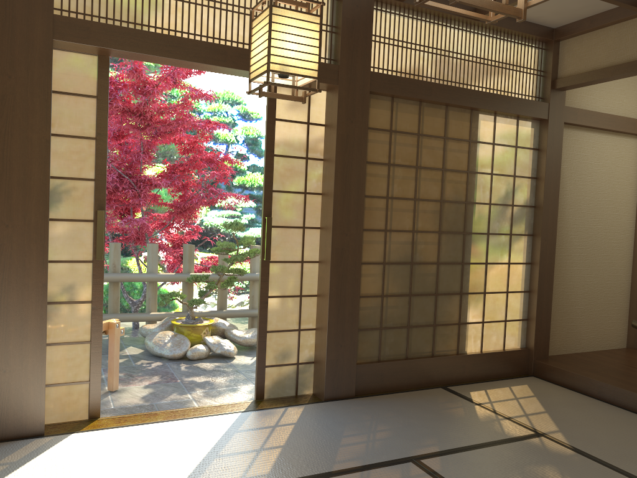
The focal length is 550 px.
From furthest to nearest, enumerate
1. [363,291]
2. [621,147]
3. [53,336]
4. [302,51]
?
[621,147]
[363,291]
[53,336]
[302,51]

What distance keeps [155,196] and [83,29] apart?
12.6 feet

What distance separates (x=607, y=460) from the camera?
123 inches

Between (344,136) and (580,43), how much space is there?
227 cm

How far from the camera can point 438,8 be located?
1.25 m

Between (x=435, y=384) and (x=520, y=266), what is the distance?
130 cm

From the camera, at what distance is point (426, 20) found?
422cm

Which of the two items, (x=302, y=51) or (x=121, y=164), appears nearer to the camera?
(x=302, y=51)

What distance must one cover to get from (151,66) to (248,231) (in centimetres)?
331

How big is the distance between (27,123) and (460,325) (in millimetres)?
3435

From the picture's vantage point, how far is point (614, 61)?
14.0 ft

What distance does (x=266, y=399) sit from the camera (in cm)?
392

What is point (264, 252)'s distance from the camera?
387cm

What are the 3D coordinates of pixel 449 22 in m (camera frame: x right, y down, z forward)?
(1.03, -1.70, 4.32)

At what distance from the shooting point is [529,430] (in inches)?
139

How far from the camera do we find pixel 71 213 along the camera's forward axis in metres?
3.32

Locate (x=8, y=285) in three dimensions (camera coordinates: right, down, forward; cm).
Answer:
(-170, 25, 302)

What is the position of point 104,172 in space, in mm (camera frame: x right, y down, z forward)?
(-1312, -409, 3377)

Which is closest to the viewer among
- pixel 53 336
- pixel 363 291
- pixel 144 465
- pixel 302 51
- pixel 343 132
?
pixel 302 51

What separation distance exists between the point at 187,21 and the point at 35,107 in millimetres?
1059

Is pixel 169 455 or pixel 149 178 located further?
pixel 149 178

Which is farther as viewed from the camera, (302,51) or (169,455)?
(169,455)

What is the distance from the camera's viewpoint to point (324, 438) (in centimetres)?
327
